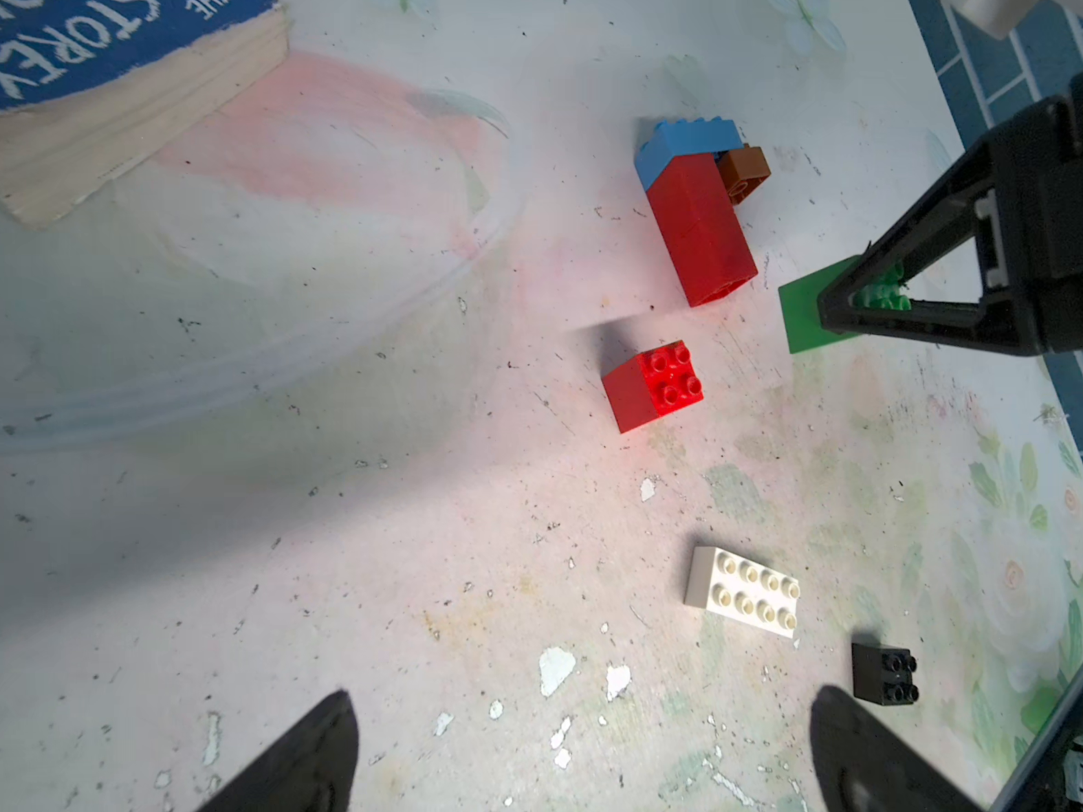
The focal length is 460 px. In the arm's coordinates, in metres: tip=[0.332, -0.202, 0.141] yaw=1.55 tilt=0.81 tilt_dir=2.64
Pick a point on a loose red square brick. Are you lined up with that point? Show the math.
Loose red square brick: pixel (657, 383)
Where the gripper would land if it went straight down: (458, 615)
Error right in the image ~ 0.083 m
Error up in the image ~ 0.101 m
Image right, in the arm's axes = (cos(yaw), sin(yaw)) = (cos(1.55), sin(1.55)) = (0.021, 1.000)
Image up, in the arm's axes = (-sin(yaw), cos(yaw)) = (-1.000, 0.021)
Move = error right * image right + error up * image up = 0.083 * (0.021, 1.000) + 0.101 * (-1.000, 0.021) = (-0.099, 0.085) m
Goal = tip + move = (0.332, -0.202) + (-0.099, 0.085) = (0.233, -0.117) m
Distance to move = sqrt((-0.099)**2 + 0.085**2) = 0.130 m
Lined up (within 0.02 m)? 0.130 >= 0.02, so no
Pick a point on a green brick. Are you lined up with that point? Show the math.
Green brick: pixel (804, 317)
Where the gripper would land if it went straight down: (458, 615)
Error right in the image ~ 0.140 m
Error up in the image ~ 0.128 m
Image right, in the arm's axes = (cos(yaw), sin(yaw)) = (cos(1.55), sin(1.55)) = (0.021, 1.000)
Image up, in the arm's axes = (-sin(yaw), cos(yaw)) = (-1.000, 0.021)
Move = error right * image right + error up * image up = 0.140 * (0.021, 1.000) + 0.128 * (-1.000, 0.021) = (-0.125, 0.143) m
Goal = tip + move = (0.332, -0.202) + (-0.125, 0.143) = (0.207, -0.059) m
Distance to move = sqrt((-0.125)**2 + 0.143**2) = 0.190 m
Lined up (within 0.02 m)? 0.190 >= 0.02, so no
